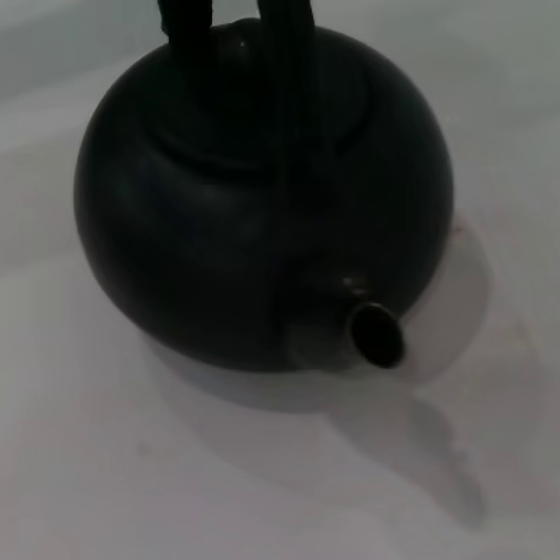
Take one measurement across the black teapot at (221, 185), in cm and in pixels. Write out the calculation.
Real span ≈ 12.5 cm
Edge pixels: (75, 185), (451, 185)
Span in the image = 451 − 75 = 376 px
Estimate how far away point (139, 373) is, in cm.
32.9
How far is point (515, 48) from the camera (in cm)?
43.6
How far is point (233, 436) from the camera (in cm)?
31.1
